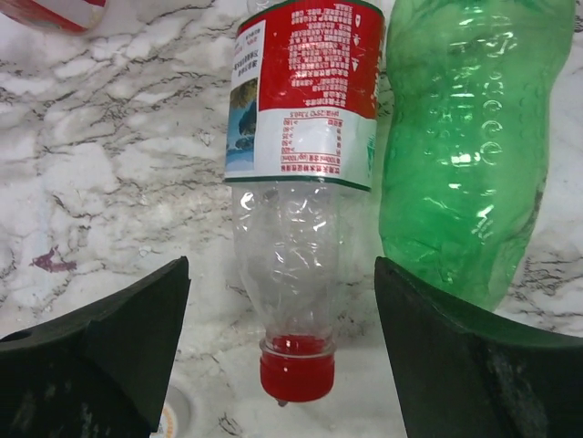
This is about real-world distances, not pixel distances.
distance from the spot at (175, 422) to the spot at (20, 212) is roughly 5.7 in
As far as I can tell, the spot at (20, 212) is 7.9 in from the camera.
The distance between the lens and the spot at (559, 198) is 6.6 in.
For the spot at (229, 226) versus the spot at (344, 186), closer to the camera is the spot at (344, 186).
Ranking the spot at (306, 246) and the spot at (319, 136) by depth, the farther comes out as the spot at (306, 246).
